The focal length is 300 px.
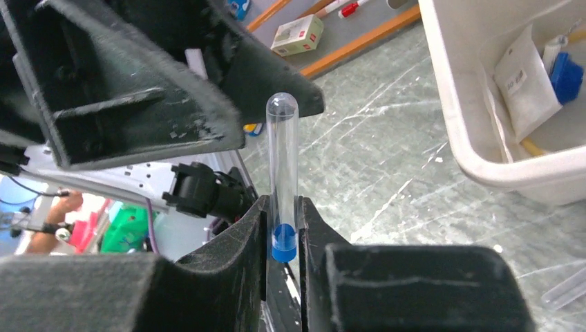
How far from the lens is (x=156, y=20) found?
0.525ft

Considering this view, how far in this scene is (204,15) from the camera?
0.175m

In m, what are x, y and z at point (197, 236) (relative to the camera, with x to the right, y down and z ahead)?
(-0.230, 0.163, 0.680)

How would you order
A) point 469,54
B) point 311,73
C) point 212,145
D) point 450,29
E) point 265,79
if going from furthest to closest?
1. point 311,73
2. point 469,54
3. point 450,29
4. point 265,79
5. point 212,145

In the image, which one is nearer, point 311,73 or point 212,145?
point 212,145

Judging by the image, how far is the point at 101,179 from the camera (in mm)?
457

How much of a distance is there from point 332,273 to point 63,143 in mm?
131

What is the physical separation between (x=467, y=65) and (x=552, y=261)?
18.1cm

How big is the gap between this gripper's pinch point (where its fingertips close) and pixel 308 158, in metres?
0.364

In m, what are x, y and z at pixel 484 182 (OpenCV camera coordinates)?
(0.109, 0.010, 0.174)

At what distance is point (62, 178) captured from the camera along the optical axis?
1.411 ft

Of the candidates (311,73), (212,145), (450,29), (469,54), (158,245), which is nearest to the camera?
(212,145)

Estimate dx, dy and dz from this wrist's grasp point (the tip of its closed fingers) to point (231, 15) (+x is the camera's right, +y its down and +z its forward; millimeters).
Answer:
(-34, -107, 27)

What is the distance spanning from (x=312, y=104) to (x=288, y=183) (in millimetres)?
54

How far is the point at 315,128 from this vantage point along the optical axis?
528mm

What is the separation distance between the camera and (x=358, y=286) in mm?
32

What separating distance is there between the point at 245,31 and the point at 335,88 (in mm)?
372

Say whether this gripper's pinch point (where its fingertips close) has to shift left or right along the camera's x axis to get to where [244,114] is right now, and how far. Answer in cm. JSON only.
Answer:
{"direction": "left", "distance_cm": 2.7}

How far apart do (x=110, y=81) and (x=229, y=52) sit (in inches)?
2.88

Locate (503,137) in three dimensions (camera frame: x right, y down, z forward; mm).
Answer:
(187, -24, 271)

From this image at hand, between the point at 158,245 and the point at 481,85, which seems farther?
the point at 158,245

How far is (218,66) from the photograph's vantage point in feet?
0.594

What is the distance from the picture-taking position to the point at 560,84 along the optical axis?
24.9 centimetres

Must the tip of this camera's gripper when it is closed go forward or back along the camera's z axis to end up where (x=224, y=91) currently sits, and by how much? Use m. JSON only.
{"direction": "forward", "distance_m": 0.035}

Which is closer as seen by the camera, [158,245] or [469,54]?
[469,54]

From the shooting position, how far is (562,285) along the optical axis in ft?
0.783

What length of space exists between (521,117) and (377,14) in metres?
0.315
